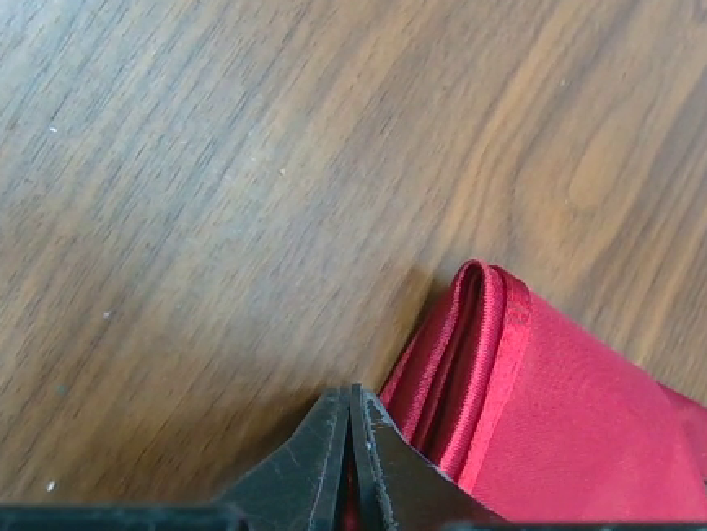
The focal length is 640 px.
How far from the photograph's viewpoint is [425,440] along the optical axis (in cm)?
14.3

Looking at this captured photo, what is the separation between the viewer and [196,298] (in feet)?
0.436

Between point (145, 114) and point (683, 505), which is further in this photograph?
point (683, 505)

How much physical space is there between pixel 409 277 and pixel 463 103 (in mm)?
46

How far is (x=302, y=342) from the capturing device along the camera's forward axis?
0.146m

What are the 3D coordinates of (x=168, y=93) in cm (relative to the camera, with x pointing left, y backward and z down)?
(3.6, -12.9, -3.4)

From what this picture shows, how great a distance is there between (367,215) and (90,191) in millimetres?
61

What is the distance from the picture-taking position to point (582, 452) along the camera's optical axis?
0.168 meters

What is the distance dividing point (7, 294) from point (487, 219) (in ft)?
0.378

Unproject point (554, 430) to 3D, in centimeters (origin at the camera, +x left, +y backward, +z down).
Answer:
(-5.2, -16.1, 4.2)

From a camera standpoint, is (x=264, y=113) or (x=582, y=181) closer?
(x=264, y=113)

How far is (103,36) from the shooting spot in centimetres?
12.2

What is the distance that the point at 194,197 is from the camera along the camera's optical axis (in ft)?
0.433

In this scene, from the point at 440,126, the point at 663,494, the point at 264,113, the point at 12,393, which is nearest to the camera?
the point at 12,393

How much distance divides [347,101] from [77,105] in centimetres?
5.8

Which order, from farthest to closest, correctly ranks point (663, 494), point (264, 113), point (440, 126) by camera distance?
point (663, 494) > point (440, 126) > point (264, 113)

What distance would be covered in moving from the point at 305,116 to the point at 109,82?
41mm

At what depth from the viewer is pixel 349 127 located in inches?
5.89

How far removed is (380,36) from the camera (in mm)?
153

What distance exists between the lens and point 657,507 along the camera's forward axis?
18.7cm

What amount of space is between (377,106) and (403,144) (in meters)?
0.011

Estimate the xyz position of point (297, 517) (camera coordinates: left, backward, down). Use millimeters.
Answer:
(7, -75, 31)
